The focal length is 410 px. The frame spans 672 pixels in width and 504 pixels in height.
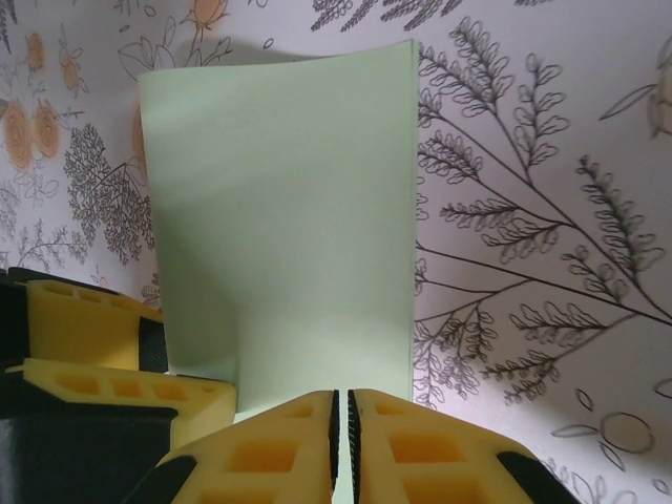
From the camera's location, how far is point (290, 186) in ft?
0.40

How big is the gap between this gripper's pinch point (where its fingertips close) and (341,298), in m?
0.04

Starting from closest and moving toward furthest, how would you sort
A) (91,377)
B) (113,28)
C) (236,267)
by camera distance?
1. (91,377)
2. (236,267)
3. (113,28)

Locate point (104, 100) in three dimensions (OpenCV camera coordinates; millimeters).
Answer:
(-105, -68, 181)

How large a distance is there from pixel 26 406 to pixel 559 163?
0.402 feet

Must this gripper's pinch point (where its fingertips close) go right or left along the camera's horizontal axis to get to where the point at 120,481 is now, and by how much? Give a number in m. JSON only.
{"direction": "left", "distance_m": 0.053}

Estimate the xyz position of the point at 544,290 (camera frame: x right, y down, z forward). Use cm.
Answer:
(4.6, 0.9, 9.1)

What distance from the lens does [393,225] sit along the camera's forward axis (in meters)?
0.11

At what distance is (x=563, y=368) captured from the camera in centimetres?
9.1

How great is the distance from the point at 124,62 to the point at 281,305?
0.12 metres

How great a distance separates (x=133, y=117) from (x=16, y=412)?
12.7cm

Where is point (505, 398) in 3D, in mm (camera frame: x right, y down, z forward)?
(41, 36, 99)

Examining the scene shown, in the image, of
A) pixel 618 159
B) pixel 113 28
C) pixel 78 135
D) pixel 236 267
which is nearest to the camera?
pixel 618 159

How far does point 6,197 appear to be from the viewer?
268mm

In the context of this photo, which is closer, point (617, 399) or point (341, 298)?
point (617, 399)

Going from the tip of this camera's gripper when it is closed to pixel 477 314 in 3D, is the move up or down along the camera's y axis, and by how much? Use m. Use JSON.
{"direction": "up", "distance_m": 0.020}

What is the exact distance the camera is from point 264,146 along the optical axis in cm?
12.6

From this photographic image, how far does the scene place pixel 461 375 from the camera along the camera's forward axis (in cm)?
10.5

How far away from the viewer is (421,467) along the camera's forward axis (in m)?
0.06

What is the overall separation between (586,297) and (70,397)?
0.384ft

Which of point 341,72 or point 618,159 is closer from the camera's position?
point 618,159

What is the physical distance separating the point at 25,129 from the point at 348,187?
22.7 centimetres

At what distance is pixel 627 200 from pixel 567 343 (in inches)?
1.28

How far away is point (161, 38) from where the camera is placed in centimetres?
15.2

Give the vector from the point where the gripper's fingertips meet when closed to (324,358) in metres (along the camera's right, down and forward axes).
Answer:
(-0.006, -0.003, 0.033)

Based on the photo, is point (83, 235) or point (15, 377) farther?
point (83, 235)

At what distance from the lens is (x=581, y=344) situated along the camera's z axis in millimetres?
88
